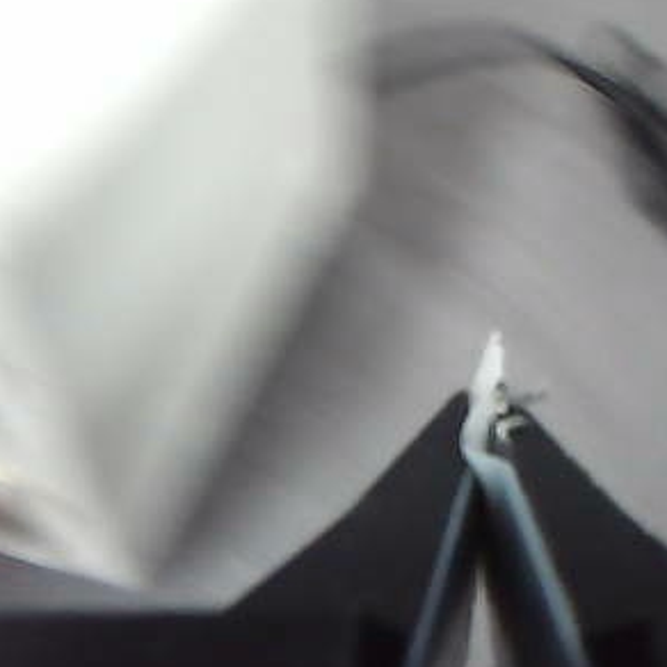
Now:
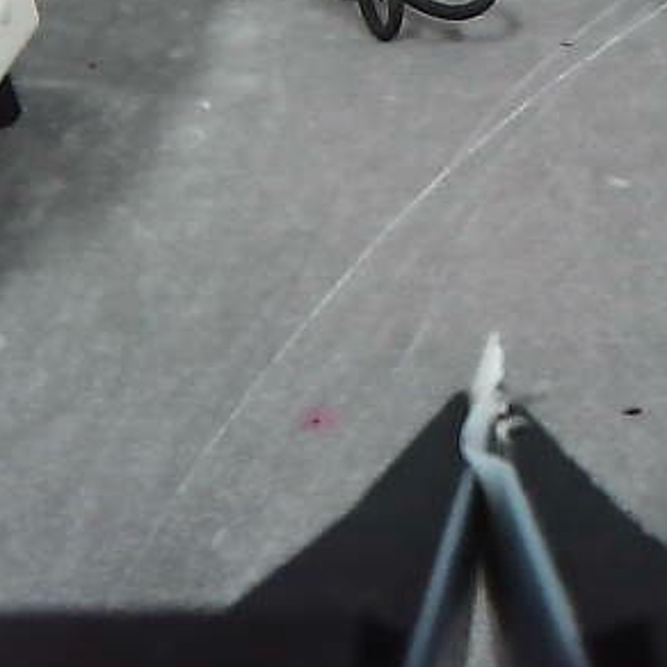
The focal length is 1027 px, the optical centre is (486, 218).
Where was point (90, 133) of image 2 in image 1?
[377, 304]
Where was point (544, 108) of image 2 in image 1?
out of view
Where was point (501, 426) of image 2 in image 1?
on the gripper
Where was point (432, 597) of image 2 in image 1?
on the gripper
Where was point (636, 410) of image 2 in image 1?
out of view
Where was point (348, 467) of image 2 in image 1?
out of view
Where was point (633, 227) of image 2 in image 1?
out of view
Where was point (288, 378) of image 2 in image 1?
out of view
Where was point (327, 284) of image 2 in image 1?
hidden
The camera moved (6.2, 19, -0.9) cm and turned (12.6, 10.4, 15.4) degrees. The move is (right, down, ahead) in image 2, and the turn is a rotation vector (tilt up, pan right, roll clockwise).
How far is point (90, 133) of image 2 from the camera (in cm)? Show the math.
In image 1: (377, 304)
Lens distortion: small
With the camera's turn undone = (377, 304) rotated by (-12.6, -10.4, -15.4) degrees = (236, 600)
Parallax in y = 600 − 133 = 467 px
Pixels from centre = 600 − 218 = 382 px
Depth = (focal length × move down − pixels from centre × move ahead) / parallax = (1027 × 19 − 382 × (-0.9)) / 467 = (19513 − (-343.8)) / 467 = 19856.8 / 467 = 42.5 cm
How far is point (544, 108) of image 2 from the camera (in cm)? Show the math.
In image 1: out of view, so can't triangulate
Estimated depth ≈ 43.3 cm
